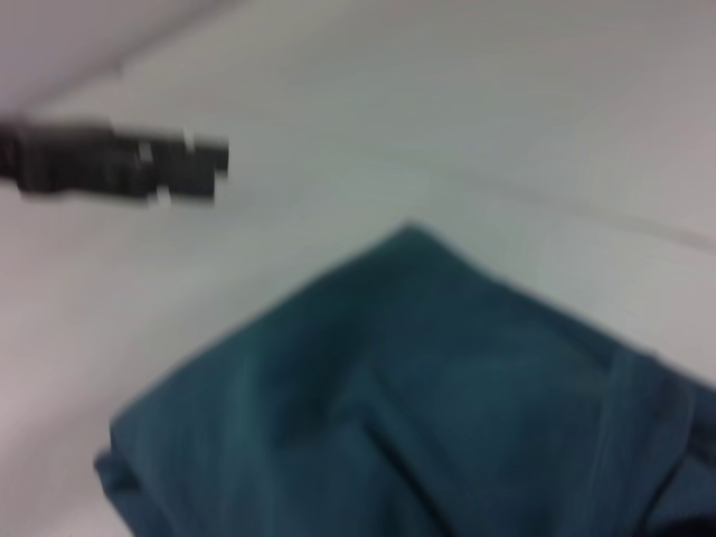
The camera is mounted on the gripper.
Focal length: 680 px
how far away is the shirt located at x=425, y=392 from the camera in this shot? 0.349 metres
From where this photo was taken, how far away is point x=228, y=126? 0.636 metres
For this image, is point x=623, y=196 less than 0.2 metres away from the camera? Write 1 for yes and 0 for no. 0
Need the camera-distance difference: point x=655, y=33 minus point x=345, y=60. -0.099 metres
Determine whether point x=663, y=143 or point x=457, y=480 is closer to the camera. point x=457, y=480
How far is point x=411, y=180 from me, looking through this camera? 0.505 metres
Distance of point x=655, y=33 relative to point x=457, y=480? 0.463 metres
